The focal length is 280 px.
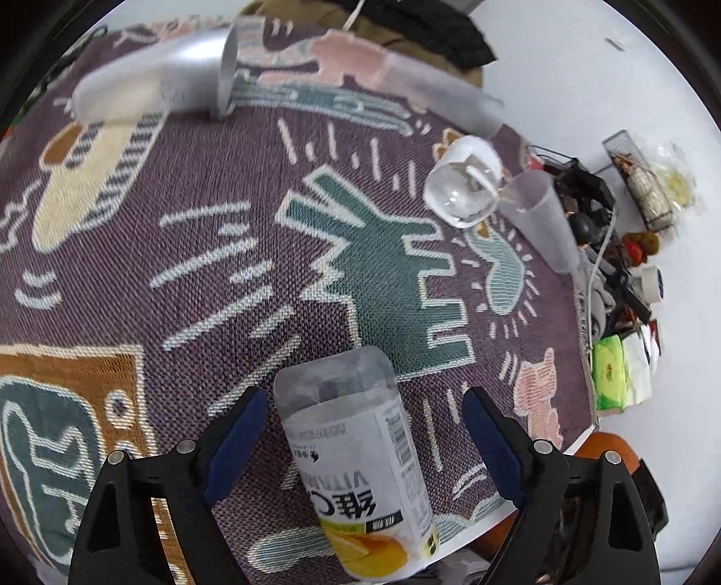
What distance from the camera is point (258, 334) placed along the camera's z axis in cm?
15.3

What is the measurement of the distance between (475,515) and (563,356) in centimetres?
24.6

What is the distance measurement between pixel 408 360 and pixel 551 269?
31.8cm

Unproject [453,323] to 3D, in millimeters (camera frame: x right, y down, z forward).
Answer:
(76, 9, 225)

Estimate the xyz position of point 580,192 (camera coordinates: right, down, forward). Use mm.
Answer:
(464, -256, 414)

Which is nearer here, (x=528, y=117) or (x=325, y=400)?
(x=325, y=400)

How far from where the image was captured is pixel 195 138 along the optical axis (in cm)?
15.7

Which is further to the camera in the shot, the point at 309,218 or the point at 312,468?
the point at 309,218

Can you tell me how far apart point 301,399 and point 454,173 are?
213 mm

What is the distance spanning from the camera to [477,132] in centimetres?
32.0

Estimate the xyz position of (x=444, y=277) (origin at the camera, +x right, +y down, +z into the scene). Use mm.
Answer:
(71, -30, 232)

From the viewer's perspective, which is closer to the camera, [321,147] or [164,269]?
[164,269]

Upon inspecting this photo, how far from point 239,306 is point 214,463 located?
10.2 centimetres

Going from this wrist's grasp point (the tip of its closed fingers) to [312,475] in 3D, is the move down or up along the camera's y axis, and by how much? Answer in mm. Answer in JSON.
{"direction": "down", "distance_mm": 37}

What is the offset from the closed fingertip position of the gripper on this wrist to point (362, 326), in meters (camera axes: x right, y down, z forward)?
(0.000, -0.026, 0.055)

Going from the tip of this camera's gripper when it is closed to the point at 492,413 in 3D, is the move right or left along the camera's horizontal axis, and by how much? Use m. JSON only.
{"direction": "right", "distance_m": 0.047}

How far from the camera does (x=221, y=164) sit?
6.47 inches

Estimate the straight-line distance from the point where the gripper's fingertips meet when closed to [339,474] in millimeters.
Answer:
44

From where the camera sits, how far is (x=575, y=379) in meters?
0.32

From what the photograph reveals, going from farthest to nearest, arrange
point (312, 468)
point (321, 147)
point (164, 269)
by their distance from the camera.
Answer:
point (321, 147)
point (164, 269)
point (312, 468)

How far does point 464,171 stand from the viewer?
202mm

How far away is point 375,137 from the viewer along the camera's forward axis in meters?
0.24

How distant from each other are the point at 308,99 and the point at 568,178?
0.51 metres

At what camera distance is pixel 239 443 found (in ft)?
0.28

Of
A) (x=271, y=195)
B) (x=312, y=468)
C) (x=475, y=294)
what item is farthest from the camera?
(x=475, y=294)

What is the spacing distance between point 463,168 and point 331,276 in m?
0.14

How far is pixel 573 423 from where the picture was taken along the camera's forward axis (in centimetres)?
29.9
